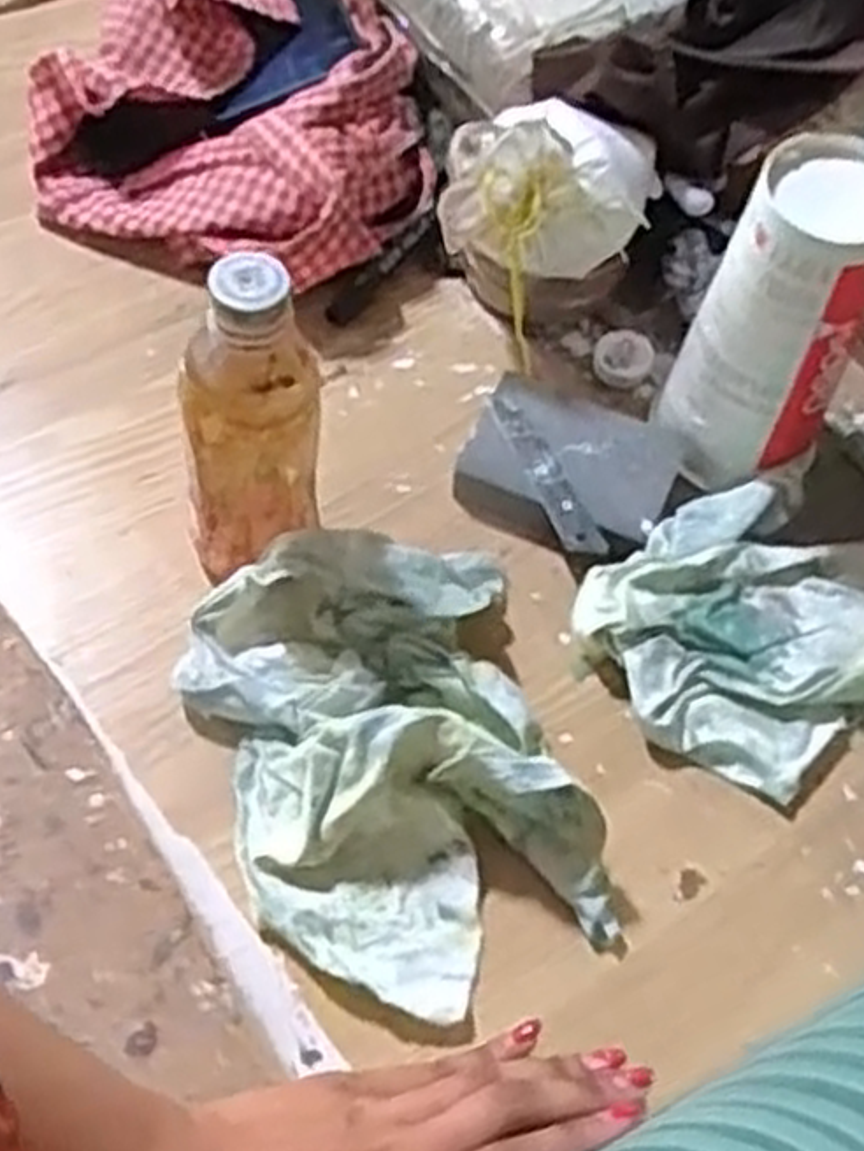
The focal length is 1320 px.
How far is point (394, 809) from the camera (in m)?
0.509
